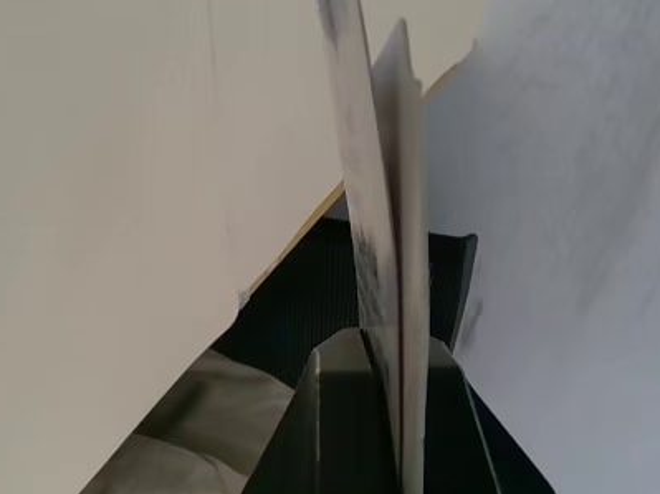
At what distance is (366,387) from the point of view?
2.85 inches

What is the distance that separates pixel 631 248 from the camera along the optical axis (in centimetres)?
69.2

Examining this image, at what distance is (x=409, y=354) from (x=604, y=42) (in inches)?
25.73

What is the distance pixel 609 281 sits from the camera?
0.716 metres

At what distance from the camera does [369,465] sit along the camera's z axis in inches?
2.53

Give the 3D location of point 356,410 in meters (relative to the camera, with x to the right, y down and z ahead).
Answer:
(0.003, 0.018, 0.069)

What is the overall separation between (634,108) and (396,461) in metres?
0.661

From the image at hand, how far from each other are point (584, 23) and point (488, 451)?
0.658 meters

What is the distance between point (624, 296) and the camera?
2.342 ft

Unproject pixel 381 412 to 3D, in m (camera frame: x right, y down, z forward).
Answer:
(0.006, 0.018, 0.070)

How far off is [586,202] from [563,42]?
0.165 meters

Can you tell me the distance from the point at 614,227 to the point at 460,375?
689 millimetres

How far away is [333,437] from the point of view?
0.217 feet

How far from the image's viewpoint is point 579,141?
678 millimetres

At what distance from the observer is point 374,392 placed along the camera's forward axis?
7.2 centimetres

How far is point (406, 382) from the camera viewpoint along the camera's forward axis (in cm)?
6.8

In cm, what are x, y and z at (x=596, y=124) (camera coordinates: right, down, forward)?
(26.6, -12.2, 66.5)
